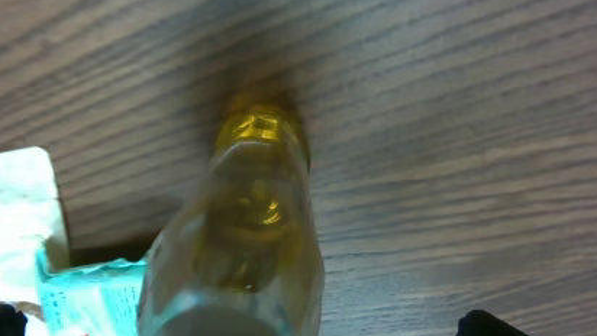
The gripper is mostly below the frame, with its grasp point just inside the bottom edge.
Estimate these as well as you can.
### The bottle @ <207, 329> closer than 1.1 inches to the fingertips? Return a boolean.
True

